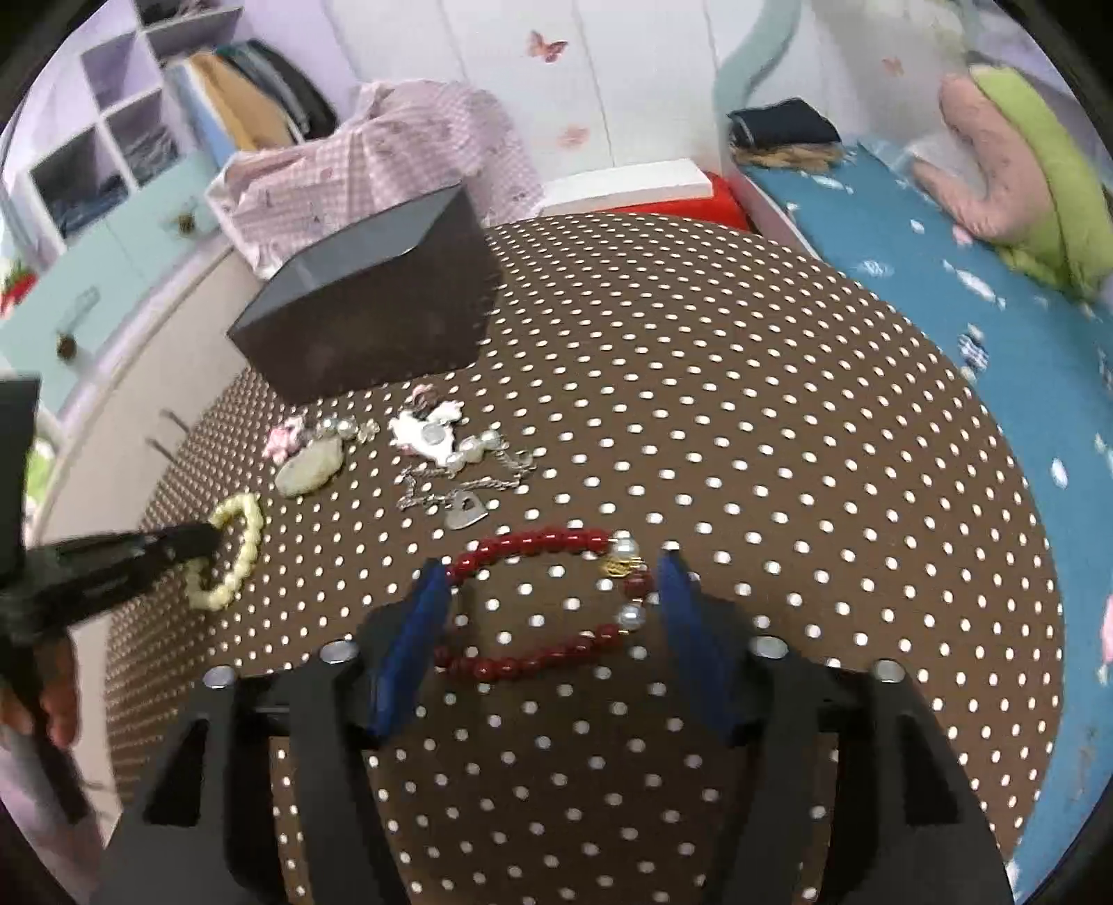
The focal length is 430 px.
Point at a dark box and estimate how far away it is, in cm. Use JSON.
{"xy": [391, 296], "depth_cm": 17.8}
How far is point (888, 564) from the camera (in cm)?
10.0
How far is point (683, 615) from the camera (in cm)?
8.8
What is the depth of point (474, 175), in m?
0.899
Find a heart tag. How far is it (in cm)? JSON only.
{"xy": [465, 510], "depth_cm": 15.7}
